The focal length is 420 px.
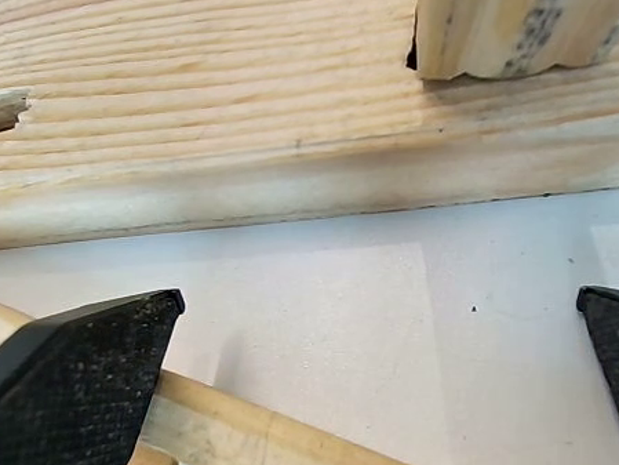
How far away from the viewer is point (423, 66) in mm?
98

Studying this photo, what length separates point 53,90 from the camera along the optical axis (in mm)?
143

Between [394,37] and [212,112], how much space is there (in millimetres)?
51

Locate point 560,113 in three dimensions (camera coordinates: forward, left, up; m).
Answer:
(0.088, -0.055, 0.026)

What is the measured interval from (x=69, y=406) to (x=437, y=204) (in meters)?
0.095

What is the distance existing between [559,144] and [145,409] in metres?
0.109

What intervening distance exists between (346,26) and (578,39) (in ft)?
0.194

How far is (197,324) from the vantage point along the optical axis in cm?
12.2

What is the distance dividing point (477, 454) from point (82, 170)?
0.123m

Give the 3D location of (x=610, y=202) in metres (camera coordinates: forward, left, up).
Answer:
(0.104, -0.080, 0.008)

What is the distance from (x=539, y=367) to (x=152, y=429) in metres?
0.088

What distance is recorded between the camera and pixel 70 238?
0.479ft

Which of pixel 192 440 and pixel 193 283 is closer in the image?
pixel 192 440

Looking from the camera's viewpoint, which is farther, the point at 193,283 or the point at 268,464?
the point at 193,283

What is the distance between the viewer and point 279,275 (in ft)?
0.402

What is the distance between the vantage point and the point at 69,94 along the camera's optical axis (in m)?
0.139

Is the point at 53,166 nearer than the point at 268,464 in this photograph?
No

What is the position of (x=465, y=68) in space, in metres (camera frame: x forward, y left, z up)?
(0.094, -0.035, 0.037)

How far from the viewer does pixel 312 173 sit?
109 mm

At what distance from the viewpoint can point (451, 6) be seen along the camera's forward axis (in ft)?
0.268

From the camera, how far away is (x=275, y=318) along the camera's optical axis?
0.116m
